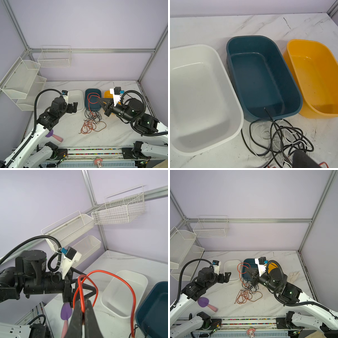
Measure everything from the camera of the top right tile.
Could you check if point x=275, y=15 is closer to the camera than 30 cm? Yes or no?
no
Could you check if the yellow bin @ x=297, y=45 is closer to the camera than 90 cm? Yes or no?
yes
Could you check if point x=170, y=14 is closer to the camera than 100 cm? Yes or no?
yes
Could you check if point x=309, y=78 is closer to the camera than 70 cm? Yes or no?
yes
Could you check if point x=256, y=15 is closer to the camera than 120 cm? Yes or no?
yes
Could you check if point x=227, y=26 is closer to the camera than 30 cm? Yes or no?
no
